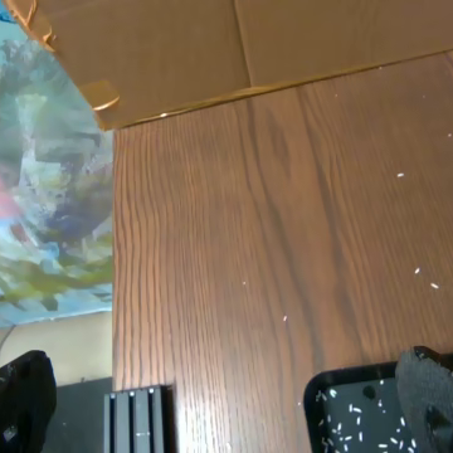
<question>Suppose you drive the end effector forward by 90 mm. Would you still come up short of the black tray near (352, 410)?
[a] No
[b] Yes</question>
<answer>[b] Yes</answer>
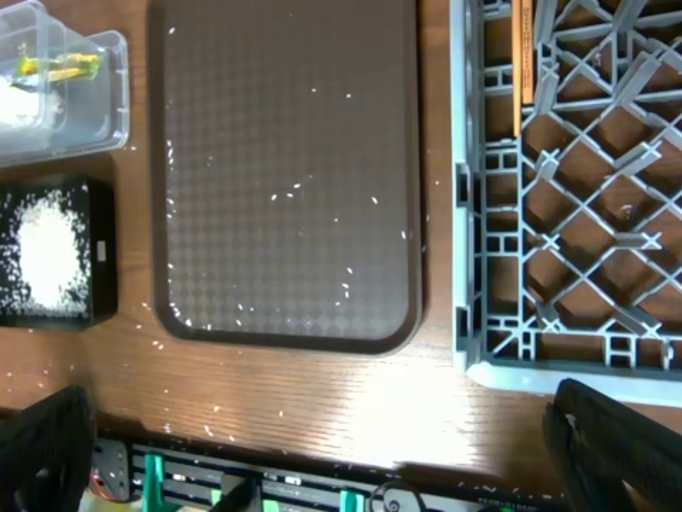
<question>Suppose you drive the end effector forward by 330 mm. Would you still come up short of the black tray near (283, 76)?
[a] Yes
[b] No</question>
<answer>[a] Yes</answer>
